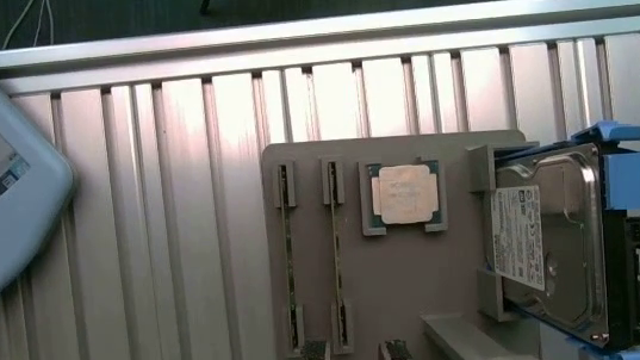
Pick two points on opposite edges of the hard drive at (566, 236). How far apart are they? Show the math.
Physical size ~ 10.1 cm
Edge pixels: (562, 146), (572, 335)
Size in pixels = sqrt((572 - 562)**2 + (335 - 146)**2) = 189 px
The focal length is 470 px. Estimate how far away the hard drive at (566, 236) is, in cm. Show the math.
Distance = focal length * physical size / size in pixels = 470 * 10.1 / 189 = 25.1 cm
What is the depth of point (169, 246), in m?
0.367
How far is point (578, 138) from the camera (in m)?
0.238
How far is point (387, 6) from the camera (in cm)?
118.8
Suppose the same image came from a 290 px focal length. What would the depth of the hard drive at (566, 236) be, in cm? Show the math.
Distance = focal length * physical size / size in pixels = 290 * 10.1 / 189 = 15.5 cm
